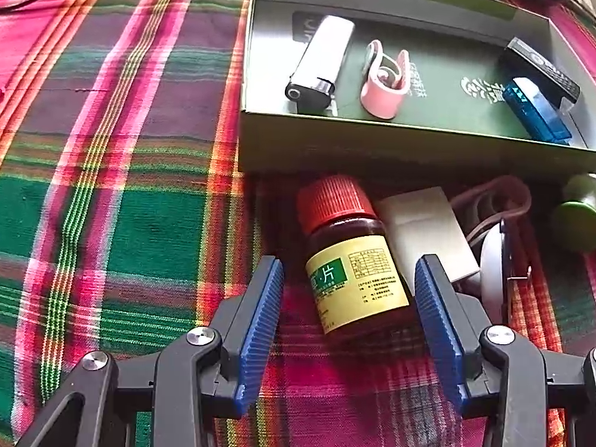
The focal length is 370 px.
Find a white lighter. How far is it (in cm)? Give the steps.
Location: (319, 66)
Edges: (300, 58), (339, 70)
Span in the image = sqrt((339 - 300)^2 + (70 - 58)^2) = 41 px
True span ≈ 2.2 cm
Distance from the camera = focal length * true span / span in the image = 370 * 2.2 / 41 = 19.9 cm
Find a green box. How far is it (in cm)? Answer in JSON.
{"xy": [407, 156], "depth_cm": 15.1}
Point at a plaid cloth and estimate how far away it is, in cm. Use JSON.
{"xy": [79, 123], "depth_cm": 14.5}
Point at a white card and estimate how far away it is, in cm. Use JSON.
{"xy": [428, 236], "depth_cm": 13.6}
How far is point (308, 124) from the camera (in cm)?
12.9
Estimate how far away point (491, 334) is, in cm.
7.5
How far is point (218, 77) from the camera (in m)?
0.18
